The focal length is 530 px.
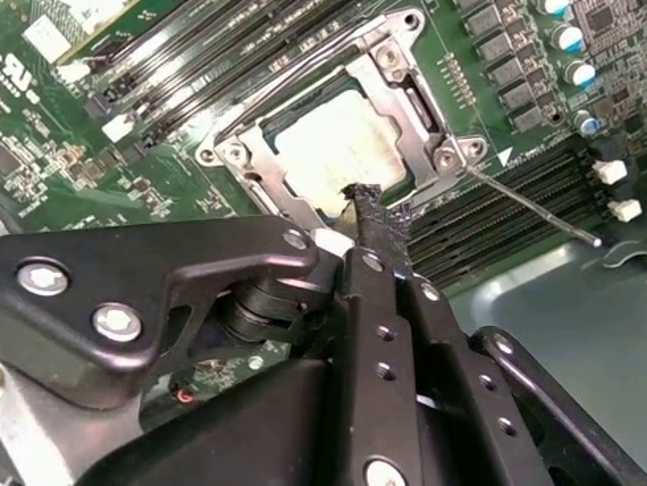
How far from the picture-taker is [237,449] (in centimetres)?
6.5

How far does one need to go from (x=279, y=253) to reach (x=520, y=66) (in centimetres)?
13.3

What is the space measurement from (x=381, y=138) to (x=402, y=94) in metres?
0.018

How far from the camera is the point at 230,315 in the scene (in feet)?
0.351

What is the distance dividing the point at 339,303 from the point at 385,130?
115mm

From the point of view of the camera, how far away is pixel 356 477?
6.0cm

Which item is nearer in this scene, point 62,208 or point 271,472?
point 271,472

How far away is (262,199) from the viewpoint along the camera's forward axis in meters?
0.219

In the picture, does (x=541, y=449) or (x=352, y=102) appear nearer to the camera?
(x=541, y=449)

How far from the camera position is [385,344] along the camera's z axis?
0.292 ft

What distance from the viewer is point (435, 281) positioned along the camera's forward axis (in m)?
0.243

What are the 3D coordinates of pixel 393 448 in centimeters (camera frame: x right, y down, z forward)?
(0.9, 2.7, 6.7)

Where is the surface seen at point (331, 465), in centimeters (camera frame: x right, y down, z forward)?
(0.1, 2.7, 6.3)

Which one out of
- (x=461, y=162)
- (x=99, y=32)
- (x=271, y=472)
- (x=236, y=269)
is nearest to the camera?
(x=271, y=472)

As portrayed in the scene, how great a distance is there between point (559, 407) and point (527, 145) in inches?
5.40

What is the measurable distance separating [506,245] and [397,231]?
101 millimetres

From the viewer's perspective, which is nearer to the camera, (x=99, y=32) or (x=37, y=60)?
(x=99, y=32)

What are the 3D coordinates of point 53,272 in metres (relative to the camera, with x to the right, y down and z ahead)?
(-0.038, 0.004, 0.074)

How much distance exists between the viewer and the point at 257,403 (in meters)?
0.074

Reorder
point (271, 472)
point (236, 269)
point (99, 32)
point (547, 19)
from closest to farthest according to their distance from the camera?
point (271, 472) → point (236, 269) → point (99, 32) → point (547, 19)

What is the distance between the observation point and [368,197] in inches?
6.33

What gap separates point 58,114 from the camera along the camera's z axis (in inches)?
8.22
